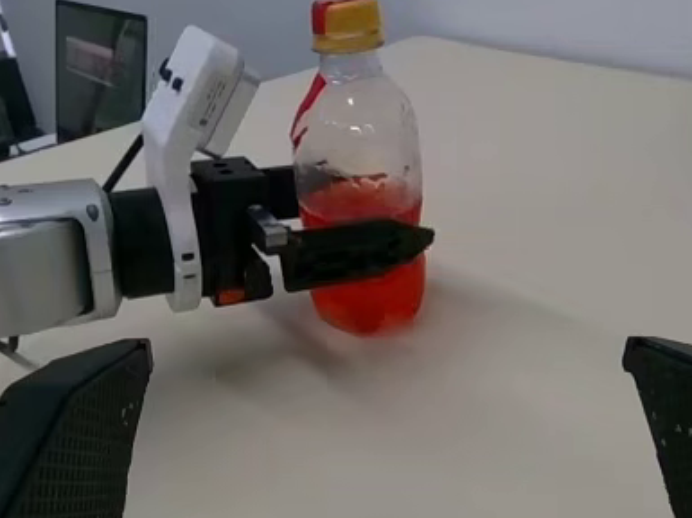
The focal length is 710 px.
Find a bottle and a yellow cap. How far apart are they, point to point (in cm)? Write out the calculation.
Bottle: pixel (356, 132), depth ≈ 30.1 cm
Yellow cap: pixel (349, 22), depth ≈ 27.7 cm
Difference in the image plane ≈ 3.8 cm
Depth difference = 30.1 − 27.7 = 2.4 cm
Straight-line distance = √(difference in the image plane² + depth difference²) = √(3.8² + 2.4²) = 4.5 cm
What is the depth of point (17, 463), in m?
0.065
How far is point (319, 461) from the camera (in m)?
0.294
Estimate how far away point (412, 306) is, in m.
0.366
